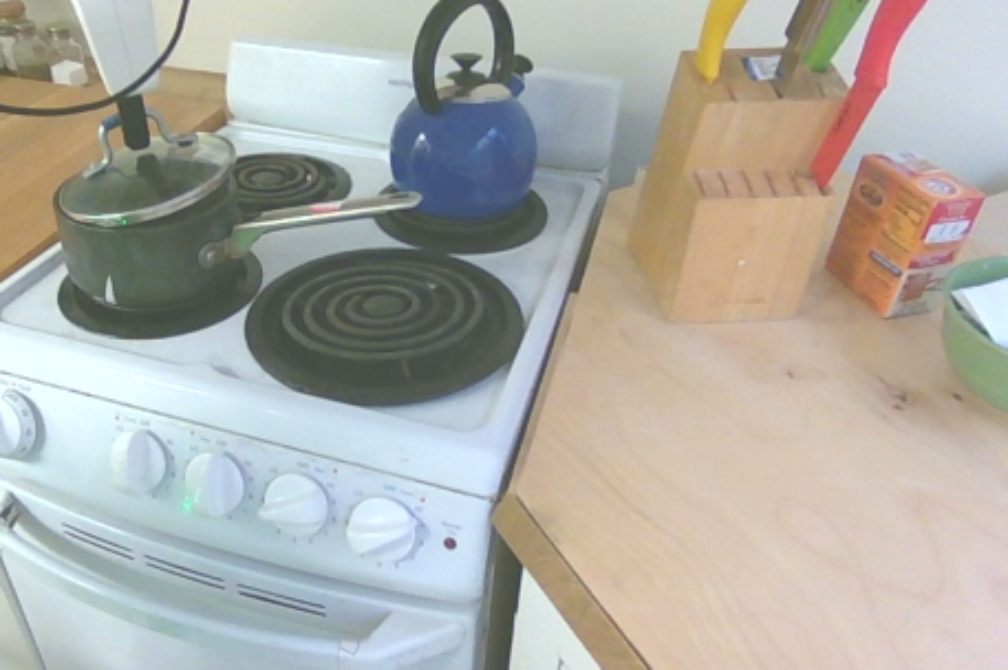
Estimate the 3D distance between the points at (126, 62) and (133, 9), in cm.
3.5
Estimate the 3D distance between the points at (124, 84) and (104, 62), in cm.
2.0
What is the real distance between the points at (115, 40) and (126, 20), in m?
0.015
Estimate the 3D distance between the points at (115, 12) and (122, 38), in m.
0.017
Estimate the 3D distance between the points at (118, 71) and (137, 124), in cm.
12.9
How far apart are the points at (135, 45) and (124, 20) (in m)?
0.017
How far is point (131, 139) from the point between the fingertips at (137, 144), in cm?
1.5
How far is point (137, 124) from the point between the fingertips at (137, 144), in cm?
2.8
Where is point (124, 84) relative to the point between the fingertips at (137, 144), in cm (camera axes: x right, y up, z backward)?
3.1, 1.4, 14.4
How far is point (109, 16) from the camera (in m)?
0.562
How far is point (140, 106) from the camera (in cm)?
69.6
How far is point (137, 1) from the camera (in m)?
0.565
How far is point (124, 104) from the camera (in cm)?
68.9
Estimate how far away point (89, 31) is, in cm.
56.2
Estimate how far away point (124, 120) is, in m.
0.701
